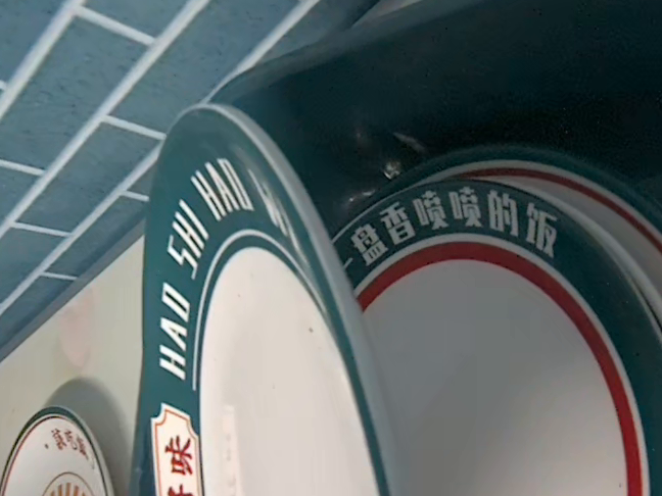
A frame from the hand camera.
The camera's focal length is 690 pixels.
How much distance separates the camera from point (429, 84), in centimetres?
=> Roughly 21.2 cm from the viewpoint.
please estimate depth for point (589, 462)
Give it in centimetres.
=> Its depth is about 16.8 cm.
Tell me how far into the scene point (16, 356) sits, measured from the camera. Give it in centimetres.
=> The depth is 57.0 cm.
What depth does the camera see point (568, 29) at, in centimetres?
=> Roughly 17.3 cm from the viewpoint.
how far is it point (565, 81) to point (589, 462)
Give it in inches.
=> I get 3.9 in.
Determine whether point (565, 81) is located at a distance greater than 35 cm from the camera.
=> No.
